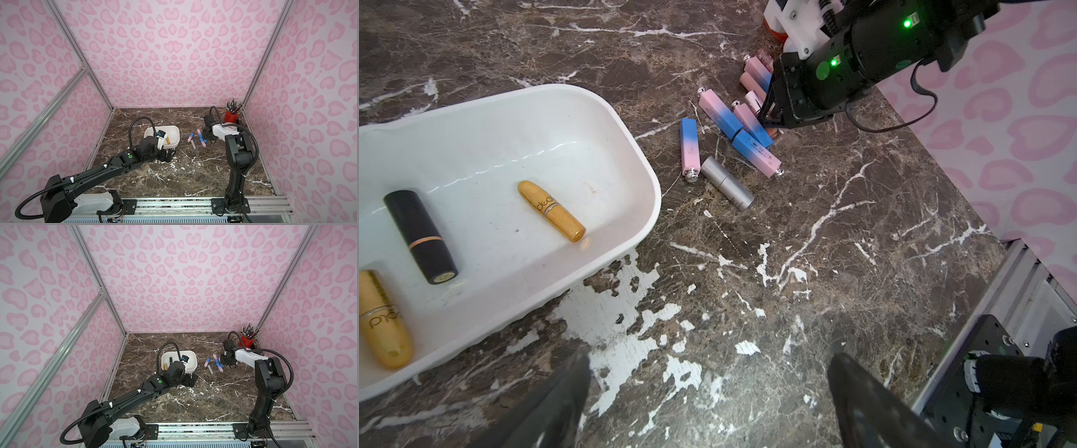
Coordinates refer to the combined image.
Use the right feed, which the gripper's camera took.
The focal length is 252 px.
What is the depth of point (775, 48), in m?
0.463
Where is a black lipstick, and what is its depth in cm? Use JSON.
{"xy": [420, 234], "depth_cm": 20.0}
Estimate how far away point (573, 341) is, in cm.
22.3
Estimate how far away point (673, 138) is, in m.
0.329
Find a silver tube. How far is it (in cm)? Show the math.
Position in the image: (727, 182)
Edges: (704, 161), (749, 205)
Size in the image = sqrt((749 - 704)**2 + (205 - 161)**2) = 63 px
True size ~ 7.5 cm
Distance from the camera = focal length * true size / size in the image = 252 * 7.5 / 63 = 30.0 cm
